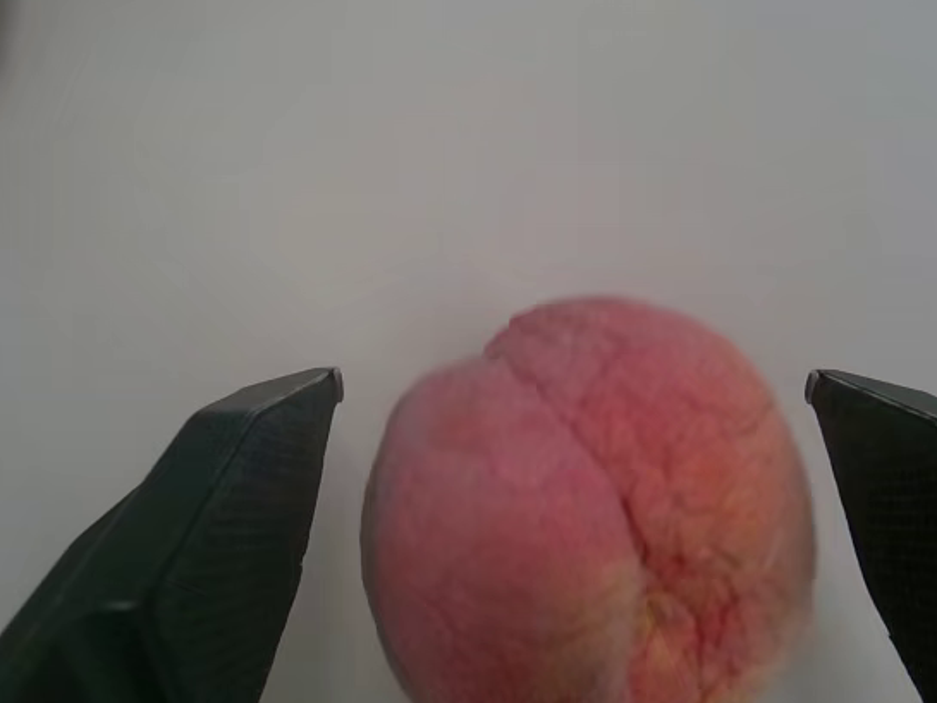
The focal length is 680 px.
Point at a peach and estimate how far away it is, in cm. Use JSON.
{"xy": [588, 538], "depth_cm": 6.6}
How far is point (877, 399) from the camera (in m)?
0.080
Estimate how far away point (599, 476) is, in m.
0.073
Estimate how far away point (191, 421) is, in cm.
7.2
